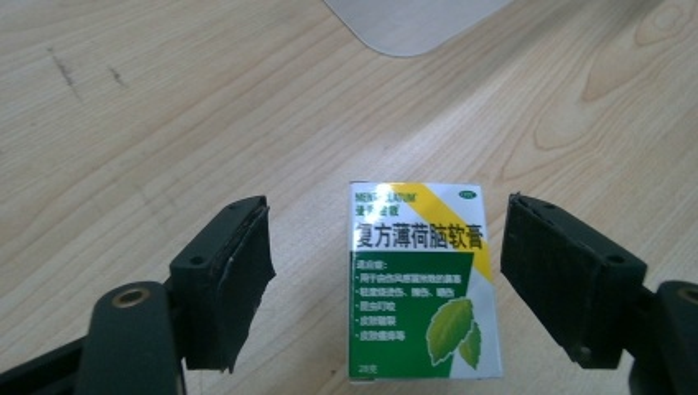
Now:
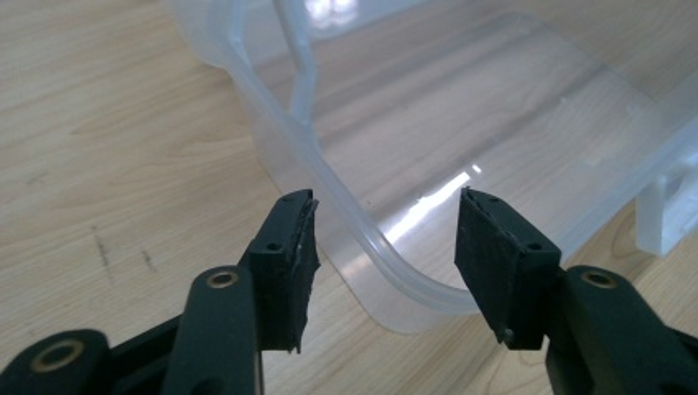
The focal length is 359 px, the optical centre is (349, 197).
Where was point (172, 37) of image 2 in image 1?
out of view
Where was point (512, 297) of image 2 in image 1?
on the gripper
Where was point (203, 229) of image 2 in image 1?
[175, 44]
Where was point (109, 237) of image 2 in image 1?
[69, 58]
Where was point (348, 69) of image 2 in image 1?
out of view
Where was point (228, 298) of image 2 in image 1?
on the gripper
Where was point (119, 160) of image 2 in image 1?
out of view
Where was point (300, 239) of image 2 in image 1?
on the gripper
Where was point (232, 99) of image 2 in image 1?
out of view
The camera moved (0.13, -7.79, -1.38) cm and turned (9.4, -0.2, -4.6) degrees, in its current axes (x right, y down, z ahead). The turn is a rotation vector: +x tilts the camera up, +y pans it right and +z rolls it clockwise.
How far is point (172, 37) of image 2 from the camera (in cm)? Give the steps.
Match in image 1: out of view, so can't triangulate
Depth by eye ≈ 30.2 cm
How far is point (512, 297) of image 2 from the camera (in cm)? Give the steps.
Match in image 1: it moves with the camera, so can't triangulate
Depth by eye ≈ 7.4 cm
